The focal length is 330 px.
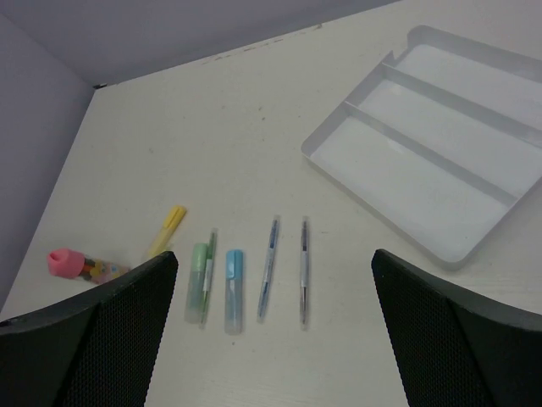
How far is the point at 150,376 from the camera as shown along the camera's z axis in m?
0.118

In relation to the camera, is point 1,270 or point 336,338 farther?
point 1,270

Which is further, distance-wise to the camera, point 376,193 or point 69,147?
point 69,147

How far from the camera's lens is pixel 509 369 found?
63mm

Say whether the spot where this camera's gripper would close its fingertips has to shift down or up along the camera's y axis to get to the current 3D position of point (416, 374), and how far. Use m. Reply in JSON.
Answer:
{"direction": "down", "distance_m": 0.034}

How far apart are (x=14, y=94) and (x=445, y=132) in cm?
92.9

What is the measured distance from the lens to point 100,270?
51.9cm

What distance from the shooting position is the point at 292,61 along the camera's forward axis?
61.8 cm

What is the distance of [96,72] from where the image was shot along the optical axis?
0.900 metres

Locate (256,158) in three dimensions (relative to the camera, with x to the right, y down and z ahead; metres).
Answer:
(-0.036, -0.085, 0.561)

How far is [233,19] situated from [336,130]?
0.373 meters

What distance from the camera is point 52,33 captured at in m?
0.797

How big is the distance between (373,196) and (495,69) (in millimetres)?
235

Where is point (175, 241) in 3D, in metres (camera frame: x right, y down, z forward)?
(-0.173, 0.055, 0.563)

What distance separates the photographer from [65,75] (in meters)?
0.892

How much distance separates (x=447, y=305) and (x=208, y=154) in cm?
56.8

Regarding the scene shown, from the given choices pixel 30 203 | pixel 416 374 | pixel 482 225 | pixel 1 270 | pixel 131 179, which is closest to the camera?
pixel 416 374

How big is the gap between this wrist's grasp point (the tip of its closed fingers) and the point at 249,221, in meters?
0.369

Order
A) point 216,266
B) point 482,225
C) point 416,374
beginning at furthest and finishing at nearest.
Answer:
point 216,266, point 482,225, point 416,374

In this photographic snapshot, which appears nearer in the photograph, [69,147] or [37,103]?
[37,103]

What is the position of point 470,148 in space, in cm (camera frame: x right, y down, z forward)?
(24.2, -7.5, 41.5)

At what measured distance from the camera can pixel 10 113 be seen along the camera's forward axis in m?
0.772

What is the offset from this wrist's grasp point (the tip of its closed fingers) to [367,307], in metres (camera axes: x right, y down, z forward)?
(0.108, 0.099, 0.245)

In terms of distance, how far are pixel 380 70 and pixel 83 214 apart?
0.646m

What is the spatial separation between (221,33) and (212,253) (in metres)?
0.499

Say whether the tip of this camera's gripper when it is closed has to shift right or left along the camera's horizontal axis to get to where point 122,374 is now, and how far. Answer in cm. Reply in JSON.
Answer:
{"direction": "left", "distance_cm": 4.4}

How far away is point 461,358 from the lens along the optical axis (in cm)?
7.8
